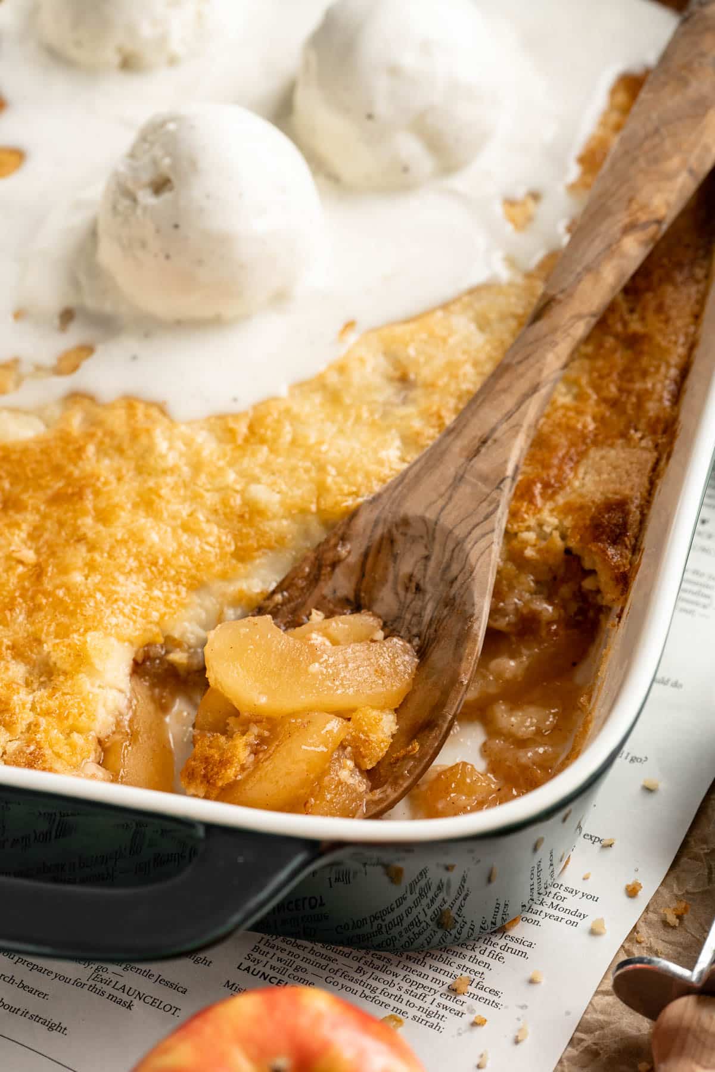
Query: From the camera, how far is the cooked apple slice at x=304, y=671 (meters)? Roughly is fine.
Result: Roughly 0.34 meters.
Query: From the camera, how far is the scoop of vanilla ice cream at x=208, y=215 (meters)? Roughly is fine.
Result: Roughly 0.39 meters.
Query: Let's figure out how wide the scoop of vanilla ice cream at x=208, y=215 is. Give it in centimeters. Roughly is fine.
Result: Roughly 5 centimeters.
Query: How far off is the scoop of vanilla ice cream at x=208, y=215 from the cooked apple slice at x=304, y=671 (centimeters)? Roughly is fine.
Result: Roughly 11 centimeters.
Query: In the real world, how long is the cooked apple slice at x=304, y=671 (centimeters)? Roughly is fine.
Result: Roughly 4 centimeters.
